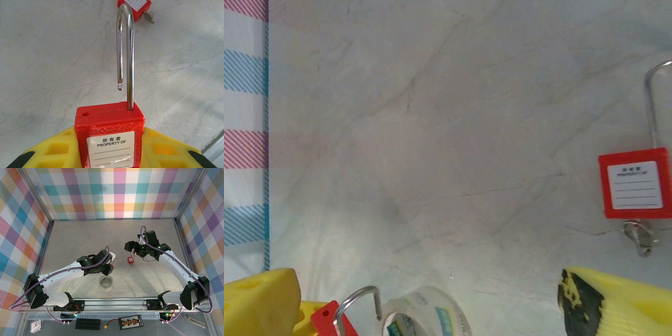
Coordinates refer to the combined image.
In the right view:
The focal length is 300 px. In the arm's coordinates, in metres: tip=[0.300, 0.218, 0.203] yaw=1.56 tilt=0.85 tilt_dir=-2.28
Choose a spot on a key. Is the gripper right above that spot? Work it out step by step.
Key: pixel (640, 236)
Going straight down, the gripper lands at: (588, 220)
Offset right in the picture ≈ 0.034 m
Offset up in the picture ≈ -0.010 m
Picture right, in the arm's axes = (cos(yaw), sin(yaw)) = (cos(1.56), sin(1.56)) = (0.011, 1.000)
Picture up, in the arm's axes = (-sin(yaw), cos(yaw)) = (-1.000, 0.011)
Move = offset right * picture right + offset up * picture up = 0.034 * (0.011, 1.000) + (-0.010) * (-1.000, 0.011) = (0.010, 0.034) m
Target = tip + move = (0.300, 0.218) + (0.010, 0.034) = (0.310, 0.252) m
Distance to move = sqrt(0.010^2 + 0.034^2) = 0.035 m
Lined up (within 0.02 m)? 0.035 >= 0.02, so no
